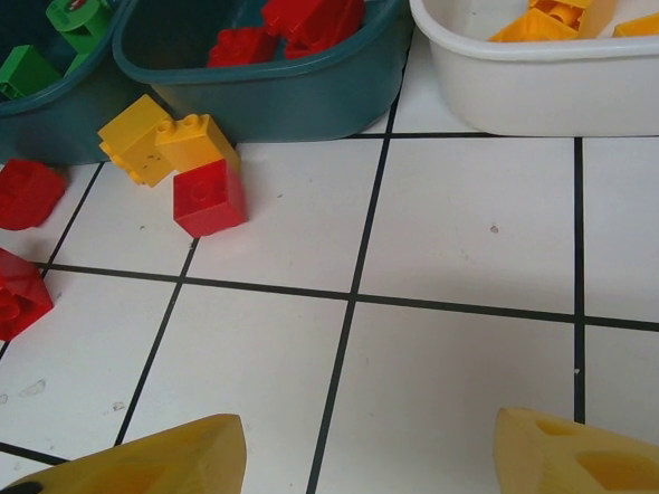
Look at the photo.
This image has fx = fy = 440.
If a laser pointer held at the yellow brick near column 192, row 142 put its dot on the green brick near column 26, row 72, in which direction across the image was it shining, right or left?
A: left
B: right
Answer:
A
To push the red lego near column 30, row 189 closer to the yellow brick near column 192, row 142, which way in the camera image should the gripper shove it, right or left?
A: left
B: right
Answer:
B
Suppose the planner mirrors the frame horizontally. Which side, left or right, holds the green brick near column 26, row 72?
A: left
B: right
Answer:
B
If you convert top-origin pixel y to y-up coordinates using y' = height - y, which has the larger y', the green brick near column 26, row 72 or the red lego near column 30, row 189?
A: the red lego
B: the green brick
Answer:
B
